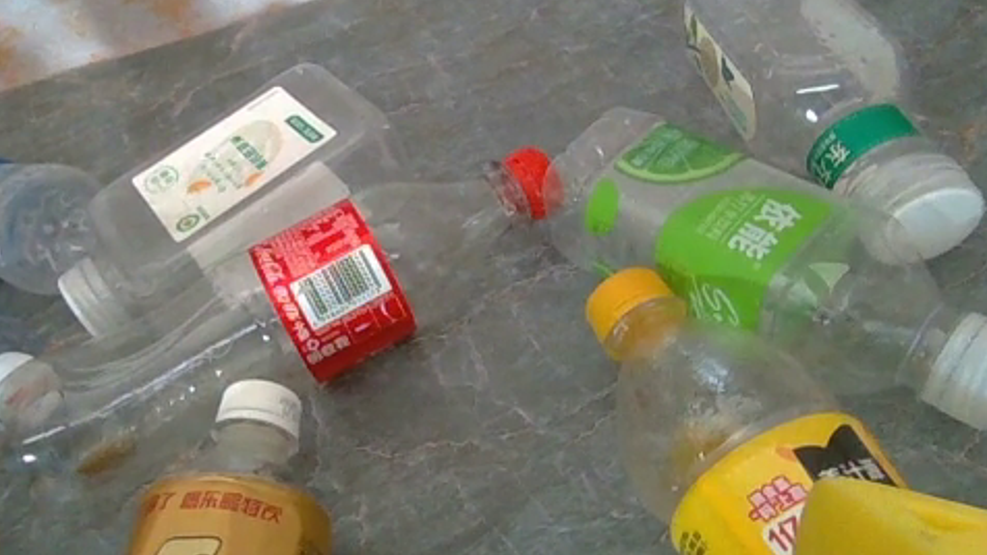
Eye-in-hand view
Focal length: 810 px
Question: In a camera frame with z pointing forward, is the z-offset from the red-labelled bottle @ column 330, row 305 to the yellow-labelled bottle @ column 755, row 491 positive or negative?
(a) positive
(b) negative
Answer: b

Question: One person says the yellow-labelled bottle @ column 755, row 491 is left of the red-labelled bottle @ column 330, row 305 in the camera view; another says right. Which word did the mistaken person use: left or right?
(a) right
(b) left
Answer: b

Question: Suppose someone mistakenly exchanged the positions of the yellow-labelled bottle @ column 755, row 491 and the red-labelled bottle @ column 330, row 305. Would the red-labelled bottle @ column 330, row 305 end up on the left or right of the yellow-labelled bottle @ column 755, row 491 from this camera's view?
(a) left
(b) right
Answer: b

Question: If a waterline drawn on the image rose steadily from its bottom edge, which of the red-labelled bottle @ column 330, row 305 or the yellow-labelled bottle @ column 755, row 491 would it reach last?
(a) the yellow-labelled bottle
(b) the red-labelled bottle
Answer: b

